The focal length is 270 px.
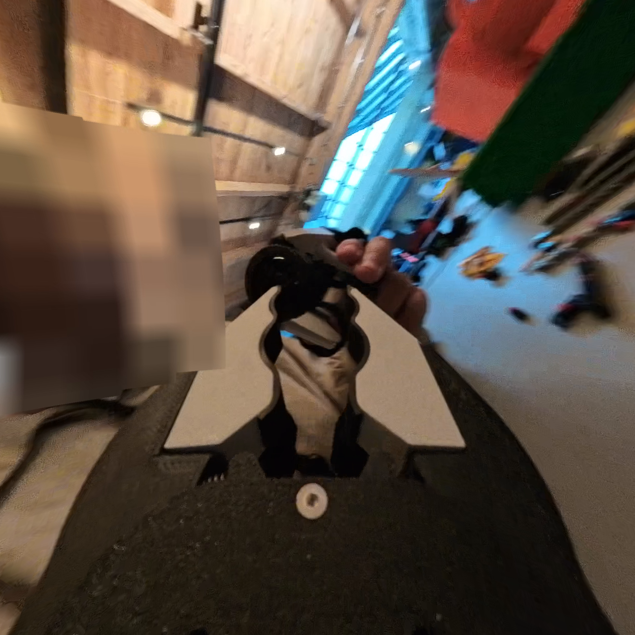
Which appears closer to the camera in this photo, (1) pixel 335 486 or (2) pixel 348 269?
(1) pixel 335 486

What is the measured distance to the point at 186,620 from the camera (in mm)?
37

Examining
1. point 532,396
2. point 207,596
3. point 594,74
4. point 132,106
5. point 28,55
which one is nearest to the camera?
point 207,596

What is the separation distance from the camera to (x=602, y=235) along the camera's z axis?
0.199 metres

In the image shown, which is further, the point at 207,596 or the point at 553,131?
the point at 553,131

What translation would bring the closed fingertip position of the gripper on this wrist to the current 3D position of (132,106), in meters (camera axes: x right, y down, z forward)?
(-1.557, -1.759, 2.086)

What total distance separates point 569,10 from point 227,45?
3329 mm

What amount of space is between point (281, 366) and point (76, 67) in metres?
2.837

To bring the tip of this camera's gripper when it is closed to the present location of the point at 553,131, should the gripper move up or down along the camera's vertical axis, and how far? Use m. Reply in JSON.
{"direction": "up", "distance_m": 0.244}

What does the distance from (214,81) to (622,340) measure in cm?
372.7

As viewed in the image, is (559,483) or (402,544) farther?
(559,483)

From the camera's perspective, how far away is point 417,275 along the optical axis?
1140mm

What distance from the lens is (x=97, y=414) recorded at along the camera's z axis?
0.936 feet

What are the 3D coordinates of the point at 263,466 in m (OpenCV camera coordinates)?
(-0.057, 0.157, 0.281)

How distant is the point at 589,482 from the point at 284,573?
135 mm

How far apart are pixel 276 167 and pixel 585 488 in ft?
16.797

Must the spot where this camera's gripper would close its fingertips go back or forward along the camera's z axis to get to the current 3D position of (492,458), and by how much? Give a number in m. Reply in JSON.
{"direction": "back", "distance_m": 0.092}

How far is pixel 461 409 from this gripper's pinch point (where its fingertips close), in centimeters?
9.9

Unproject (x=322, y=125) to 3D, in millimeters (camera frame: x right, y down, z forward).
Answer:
(92, -3259, 4514)

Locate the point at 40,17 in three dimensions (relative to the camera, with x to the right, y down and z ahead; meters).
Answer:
(-1.367, -1.483, 1.316)

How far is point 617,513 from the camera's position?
0.094 m

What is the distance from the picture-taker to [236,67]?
2606 mm

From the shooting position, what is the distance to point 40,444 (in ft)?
0.814

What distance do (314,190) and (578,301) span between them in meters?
5.360

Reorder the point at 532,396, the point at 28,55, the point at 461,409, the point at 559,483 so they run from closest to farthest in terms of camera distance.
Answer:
the point at 461,409 → the point at 559,483 → the point at 532,396 → the point at 28,55

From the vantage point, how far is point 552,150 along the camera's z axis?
0.382 meters

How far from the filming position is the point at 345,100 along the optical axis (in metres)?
4.412
